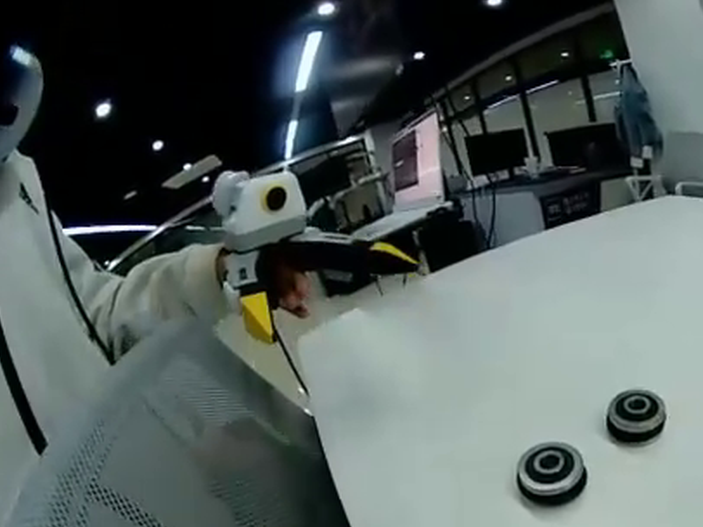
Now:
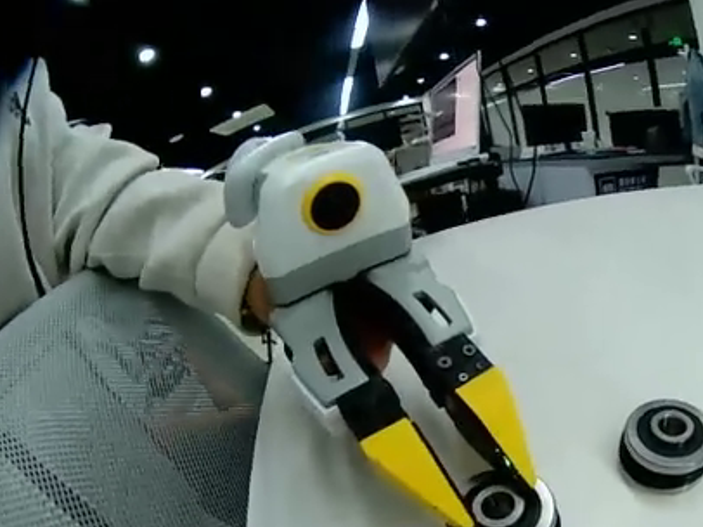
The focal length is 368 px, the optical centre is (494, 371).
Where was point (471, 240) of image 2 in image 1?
[451, 283]
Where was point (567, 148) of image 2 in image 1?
[510, 174]
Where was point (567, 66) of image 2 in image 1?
[502, 89]
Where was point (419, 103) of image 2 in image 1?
[361, 140]
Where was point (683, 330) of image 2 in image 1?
[636, 341]
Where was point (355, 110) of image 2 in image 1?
[300, 153]
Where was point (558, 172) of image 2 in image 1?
[505, 199]
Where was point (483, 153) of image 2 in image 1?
[448, 201]
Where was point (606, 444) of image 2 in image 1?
[596, 424]
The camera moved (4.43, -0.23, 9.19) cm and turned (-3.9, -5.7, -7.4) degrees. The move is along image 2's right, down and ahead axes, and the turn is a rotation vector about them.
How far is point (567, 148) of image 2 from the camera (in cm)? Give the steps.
Same point in image 1: (510, 174)
Lens distortion: too large to triangulate
Estimated depth ~ 236.4 cm
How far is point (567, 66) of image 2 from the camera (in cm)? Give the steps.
Same point in image 1: (502, 89)
Lens distortion: too large to triangulate
Estimated depth ~ 323.6 cm
